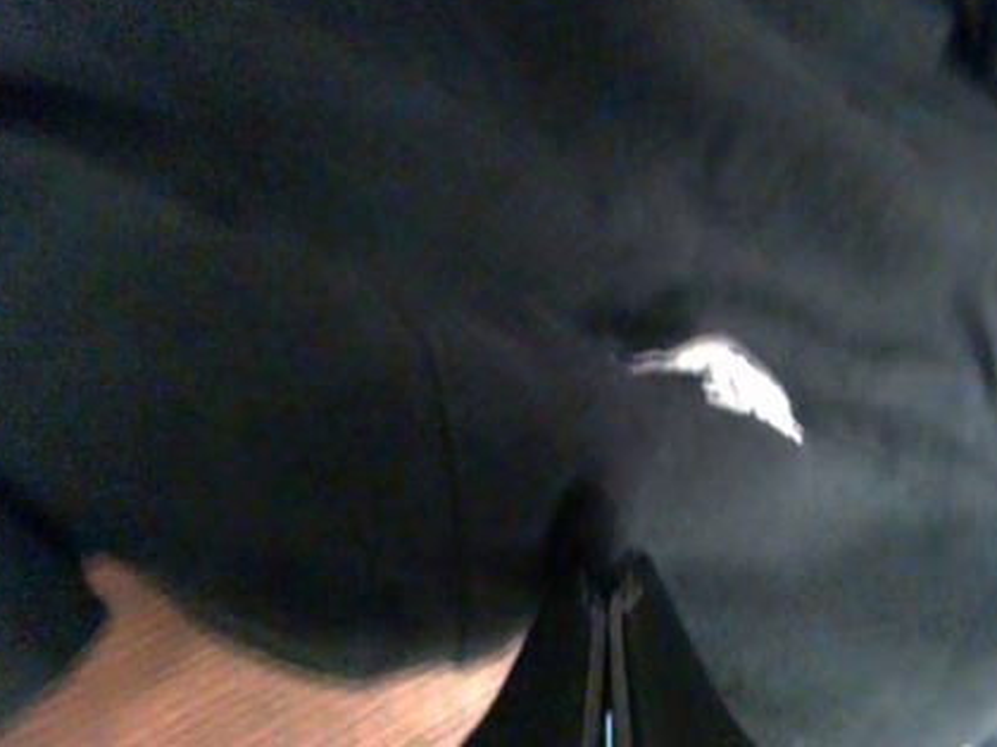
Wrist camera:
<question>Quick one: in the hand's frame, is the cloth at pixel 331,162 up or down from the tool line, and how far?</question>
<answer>up: 3.9 cm</answer>
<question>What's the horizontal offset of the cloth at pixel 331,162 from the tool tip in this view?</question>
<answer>left: 4.7 cm</answer>
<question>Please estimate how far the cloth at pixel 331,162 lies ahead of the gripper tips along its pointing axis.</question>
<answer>approx. 5.6 cm</answer>
